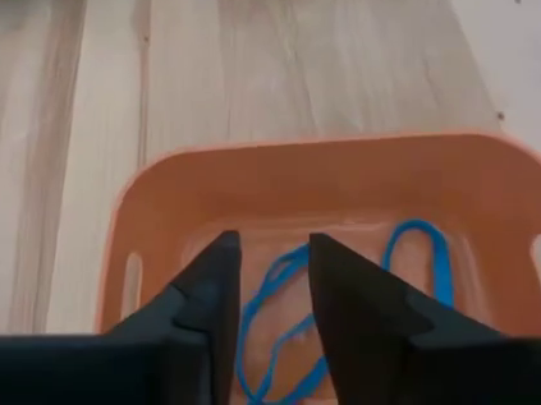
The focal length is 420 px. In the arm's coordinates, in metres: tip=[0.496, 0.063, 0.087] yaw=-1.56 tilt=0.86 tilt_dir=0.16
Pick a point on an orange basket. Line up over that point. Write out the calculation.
Orange basket: pixel (283, 192)
Spot straight below the gripper: (293, 308)
Offset right in the image ~ -0.002 m
Offset up in the image ~ 0.043 m
Image right, in the arm's axes = (cos(yaw), sin(yaw)) = (cos(-1.56), sin(-1.56)) = (0.011, -1.000)
Image up, in the arm's axes = (-sin(yaw), cos(yaw)) = (1.000, 0.011)
Move = offset right * image right + offset up * image up = -0.002 * (0.011, -1.000) + 0.043 * (1.000, 0.011) = (0.043, 0.002) m
New position = tip + move = (0.496, 0.063) + (0.043, 0.002) = (0.539, 0.065) m
Length of the move = sqrt(0.043**2 + 0.002**2) = 0.043 m
Already lined up (within 0.02 m)? 0.043 >= 0.02, so no
